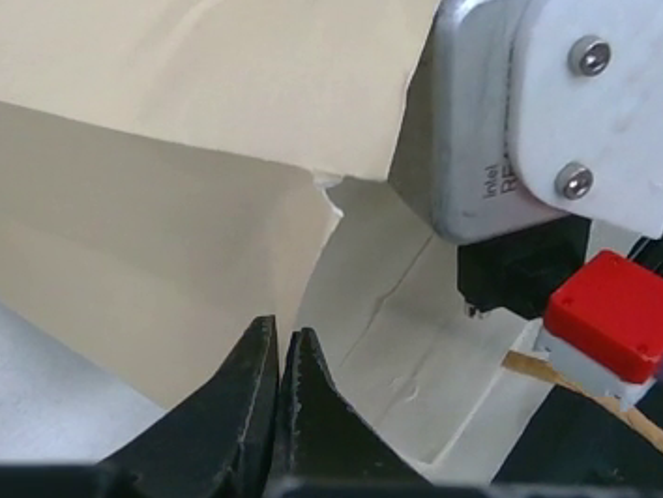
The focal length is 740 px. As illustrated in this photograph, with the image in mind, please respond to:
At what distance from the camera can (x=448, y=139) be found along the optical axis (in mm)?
109

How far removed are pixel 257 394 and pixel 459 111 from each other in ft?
0.161

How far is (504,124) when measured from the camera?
0.108 m

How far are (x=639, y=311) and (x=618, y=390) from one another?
1.3 centimetres

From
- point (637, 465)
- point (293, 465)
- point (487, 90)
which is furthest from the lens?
point (637, 465)

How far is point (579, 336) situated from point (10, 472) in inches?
3.94

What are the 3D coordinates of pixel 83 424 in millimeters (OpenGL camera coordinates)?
(-113, -80, -331)

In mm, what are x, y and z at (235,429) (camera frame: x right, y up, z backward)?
(-12, -22, -89)

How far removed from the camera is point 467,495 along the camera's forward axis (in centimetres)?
3.3

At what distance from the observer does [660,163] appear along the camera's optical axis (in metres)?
0.119

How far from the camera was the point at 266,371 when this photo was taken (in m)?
0.113

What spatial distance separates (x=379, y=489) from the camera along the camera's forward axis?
3.3 centimetres

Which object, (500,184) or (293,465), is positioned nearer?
(293,465)

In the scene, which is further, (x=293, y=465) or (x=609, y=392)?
(x=609, y=392)

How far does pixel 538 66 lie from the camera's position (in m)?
0.101

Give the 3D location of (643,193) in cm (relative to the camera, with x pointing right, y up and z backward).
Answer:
(5.0, 0.9, -12.0)

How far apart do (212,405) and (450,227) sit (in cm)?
4.7

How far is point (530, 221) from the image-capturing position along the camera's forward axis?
11.8 centimetres

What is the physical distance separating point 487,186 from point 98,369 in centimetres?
26.9

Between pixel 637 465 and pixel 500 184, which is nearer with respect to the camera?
pixel 500 184

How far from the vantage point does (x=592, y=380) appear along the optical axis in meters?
0.121

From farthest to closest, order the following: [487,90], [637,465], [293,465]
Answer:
1. [637,465]
2. [487,90]
3. [293,465]

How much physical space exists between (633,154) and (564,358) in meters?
0.035
